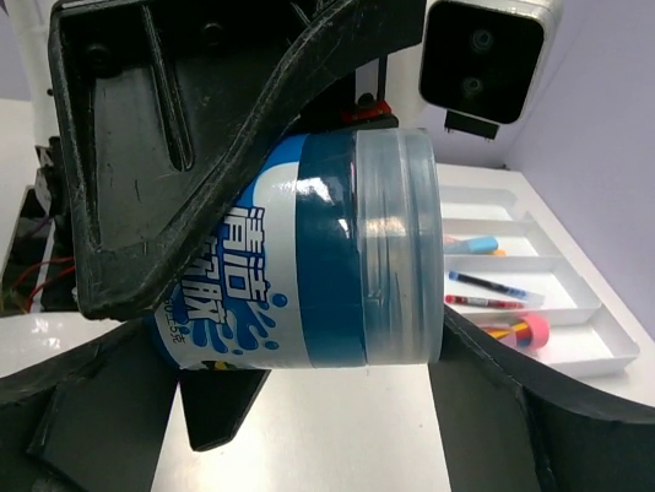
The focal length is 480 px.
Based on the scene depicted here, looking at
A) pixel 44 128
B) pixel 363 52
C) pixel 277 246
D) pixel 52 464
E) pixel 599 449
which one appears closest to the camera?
pixel 599 449

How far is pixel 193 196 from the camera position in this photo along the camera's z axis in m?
0.10

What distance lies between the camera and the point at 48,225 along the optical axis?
1.841 ft

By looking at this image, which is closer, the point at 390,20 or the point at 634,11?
the point at 390,20

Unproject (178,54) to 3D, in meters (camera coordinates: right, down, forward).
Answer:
(-0.040, -0.052, 0.130)

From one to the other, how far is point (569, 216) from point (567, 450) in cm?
87.9

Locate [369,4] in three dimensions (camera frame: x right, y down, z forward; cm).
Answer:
(1.1, -6.5, 13.0)

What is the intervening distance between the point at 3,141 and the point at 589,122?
895mm

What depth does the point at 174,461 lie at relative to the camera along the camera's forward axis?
409 mm

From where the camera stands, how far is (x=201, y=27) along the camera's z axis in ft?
0.42

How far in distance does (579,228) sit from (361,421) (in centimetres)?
56.4

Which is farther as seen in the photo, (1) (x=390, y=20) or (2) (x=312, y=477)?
(2) (x=312, y=477)

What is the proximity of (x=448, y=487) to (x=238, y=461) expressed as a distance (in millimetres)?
200

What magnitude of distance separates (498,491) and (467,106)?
0.15 meters

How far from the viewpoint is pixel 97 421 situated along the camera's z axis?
90mm

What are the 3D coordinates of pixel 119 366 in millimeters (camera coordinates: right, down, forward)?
(-43, 25, 99)

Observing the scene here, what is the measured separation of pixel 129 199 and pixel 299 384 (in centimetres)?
42.1

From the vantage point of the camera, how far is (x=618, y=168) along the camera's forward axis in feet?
2.47

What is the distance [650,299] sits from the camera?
69.8 centimetres

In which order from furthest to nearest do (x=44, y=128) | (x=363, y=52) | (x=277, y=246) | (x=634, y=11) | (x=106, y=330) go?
(x=634, y=11), (x=106, y=330), (x=44, y=128), (x=363, y=52), (x=277, y=246)

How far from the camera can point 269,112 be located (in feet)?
0.38

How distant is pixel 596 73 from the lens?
79.6 centimetres

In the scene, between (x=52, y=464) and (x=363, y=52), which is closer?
(x=52, y=464)
